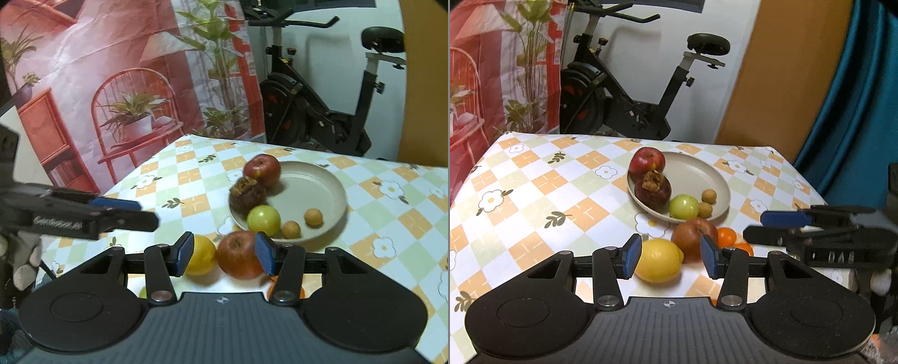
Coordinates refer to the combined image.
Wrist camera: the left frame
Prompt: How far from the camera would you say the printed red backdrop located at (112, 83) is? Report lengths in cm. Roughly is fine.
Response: 72 centimeters.

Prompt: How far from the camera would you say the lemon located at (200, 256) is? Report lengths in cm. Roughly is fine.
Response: 23 centimeters.

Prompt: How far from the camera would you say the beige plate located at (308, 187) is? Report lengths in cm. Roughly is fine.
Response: 34 centimeters.

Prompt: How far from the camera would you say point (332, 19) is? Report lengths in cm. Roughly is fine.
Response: 70 centimeters.

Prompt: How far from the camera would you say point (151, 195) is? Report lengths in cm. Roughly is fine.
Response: 43 centimeters.

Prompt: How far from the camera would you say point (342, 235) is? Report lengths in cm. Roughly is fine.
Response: 25 centimeters.

